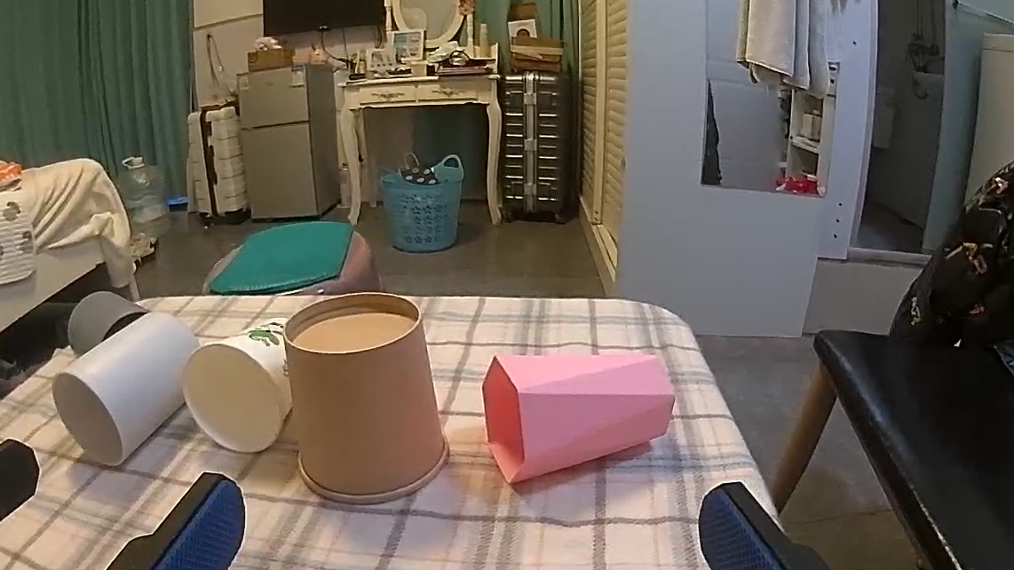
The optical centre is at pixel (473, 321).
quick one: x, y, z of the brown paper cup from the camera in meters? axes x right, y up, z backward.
(-0.054, -0.019, -0.251)
